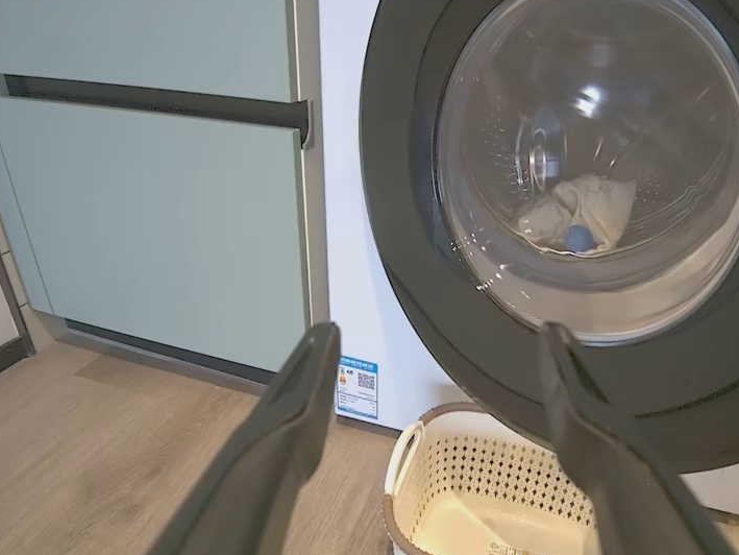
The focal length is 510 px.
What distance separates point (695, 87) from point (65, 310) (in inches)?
41.62

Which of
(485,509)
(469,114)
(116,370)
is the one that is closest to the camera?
(469,114)

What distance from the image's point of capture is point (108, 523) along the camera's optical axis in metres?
0.73

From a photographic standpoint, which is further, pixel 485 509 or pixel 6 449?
pixel 6 449

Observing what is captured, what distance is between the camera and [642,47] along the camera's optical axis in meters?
0.43

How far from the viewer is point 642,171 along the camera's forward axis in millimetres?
483

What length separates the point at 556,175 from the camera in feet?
1.75

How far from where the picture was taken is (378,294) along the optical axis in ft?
2.21

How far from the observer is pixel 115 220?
83.0cm

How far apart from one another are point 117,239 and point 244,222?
0.855 feet

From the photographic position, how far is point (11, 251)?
1003 mm

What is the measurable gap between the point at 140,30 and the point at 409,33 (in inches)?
13.90

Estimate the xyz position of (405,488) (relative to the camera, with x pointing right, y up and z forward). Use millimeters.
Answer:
(43, -245, 597)

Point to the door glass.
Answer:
(599,152)

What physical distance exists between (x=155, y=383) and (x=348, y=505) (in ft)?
1.52

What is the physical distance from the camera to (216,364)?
0.94 m

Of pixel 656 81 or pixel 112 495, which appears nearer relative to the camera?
pixel 656 81

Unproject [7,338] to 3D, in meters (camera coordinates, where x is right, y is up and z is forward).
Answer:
(-0.687, -0.116, 1.064)
